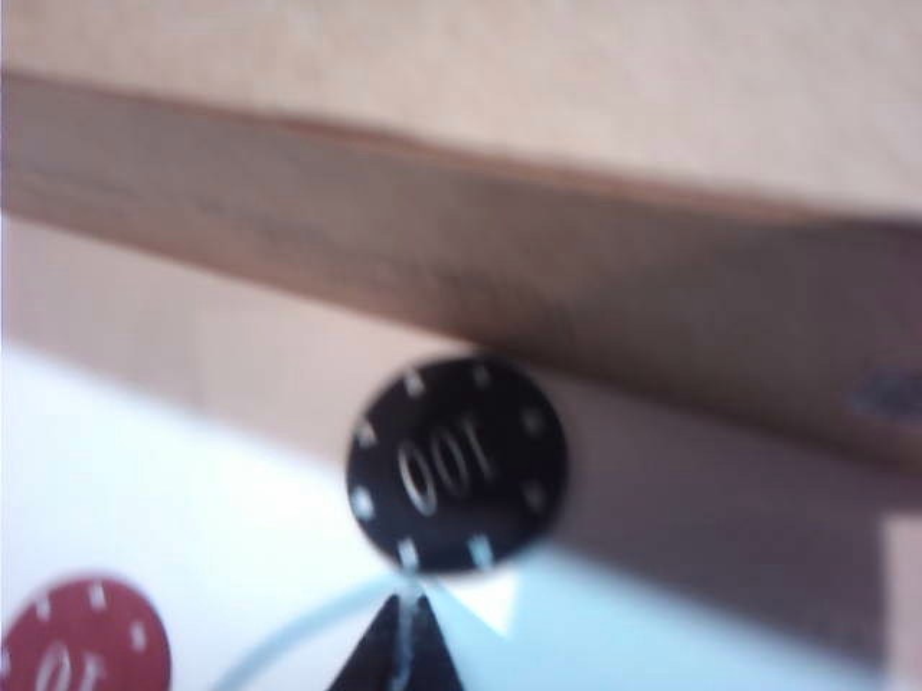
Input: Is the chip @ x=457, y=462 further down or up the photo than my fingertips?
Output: up
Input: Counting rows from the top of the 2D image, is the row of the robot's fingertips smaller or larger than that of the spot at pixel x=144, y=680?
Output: smaller
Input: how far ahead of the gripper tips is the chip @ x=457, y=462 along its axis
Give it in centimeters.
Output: 2.1
